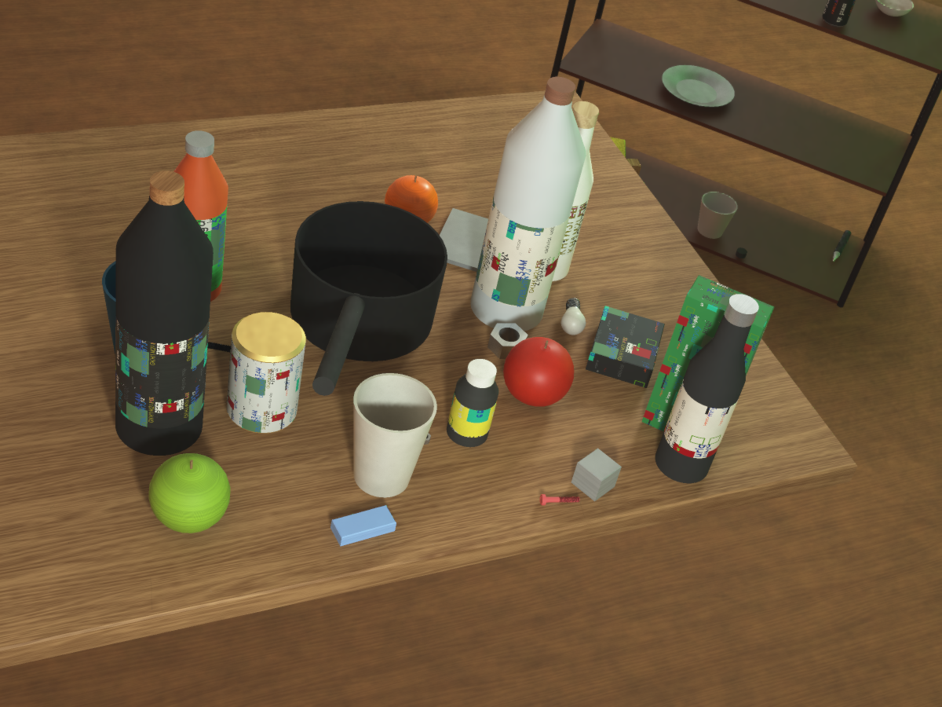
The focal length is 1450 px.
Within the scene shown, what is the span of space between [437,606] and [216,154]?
1010mm

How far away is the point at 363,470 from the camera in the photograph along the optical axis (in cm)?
144.6

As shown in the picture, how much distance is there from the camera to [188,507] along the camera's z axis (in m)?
1.346

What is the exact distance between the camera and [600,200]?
75.15 inches

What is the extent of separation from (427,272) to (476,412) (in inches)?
9.50

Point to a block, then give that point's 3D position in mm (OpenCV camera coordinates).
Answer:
(596, 474), at (129, 125, 1494)

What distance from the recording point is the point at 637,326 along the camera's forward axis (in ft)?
5.531

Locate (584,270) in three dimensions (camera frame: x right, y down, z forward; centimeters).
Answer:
(14.1, -10.3, 179.4)

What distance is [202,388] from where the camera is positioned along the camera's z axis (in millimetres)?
1441

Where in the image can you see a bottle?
[473, 404]

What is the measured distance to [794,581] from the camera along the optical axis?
8.878 ft

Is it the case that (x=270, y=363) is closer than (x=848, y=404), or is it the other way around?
(x=270, y=363)

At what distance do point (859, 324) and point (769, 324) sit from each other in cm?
22.2

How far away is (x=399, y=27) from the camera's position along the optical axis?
392.9 centimetres

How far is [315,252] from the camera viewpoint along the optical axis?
65.94 inches

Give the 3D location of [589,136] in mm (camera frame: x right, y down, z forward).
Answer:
(134, -247, 1645)

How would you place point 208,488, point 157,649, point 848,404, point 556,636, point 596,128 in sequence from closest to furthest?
point 208,488 → point 596,128 → point 157,649 → point 556,636 → point 848,404

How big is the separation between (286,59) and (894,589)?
6.598 ft
